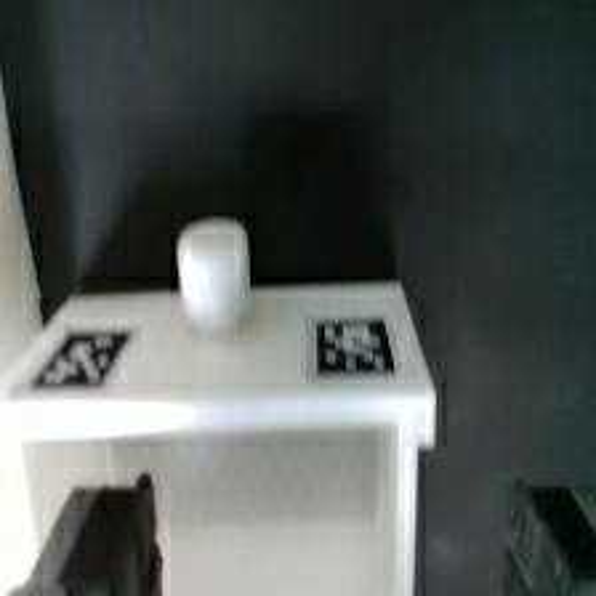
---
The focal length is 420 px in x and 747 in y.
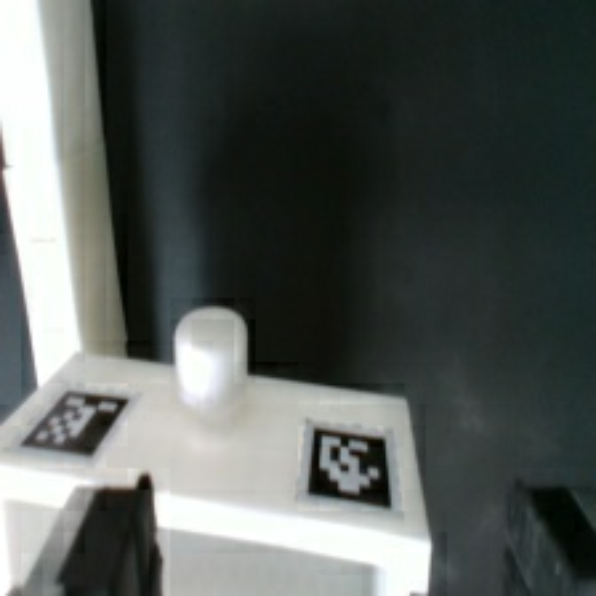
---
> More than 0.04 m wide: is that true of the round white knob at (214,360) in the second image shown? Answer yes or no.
No.
